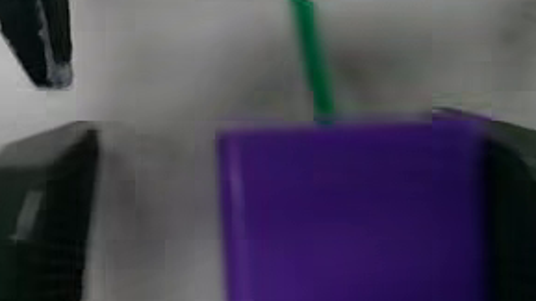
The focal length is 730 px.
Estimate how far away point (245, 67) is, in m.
0.103
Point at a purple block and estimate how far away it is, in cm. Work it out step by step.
Pixel: (353, 222)
Opposite edges: (226, 265), (482, 250)
Size in the image = √((482 − 226)² + (265 − 250)²) = 256 px
True size ≈ 2.9 cm
Distance from the camera = focal length × true size / size in the image = 730 × 2.9 / 256 = 8.3 cm
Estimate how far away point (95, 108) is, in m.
0.103
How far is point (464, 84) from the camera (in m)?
0.102
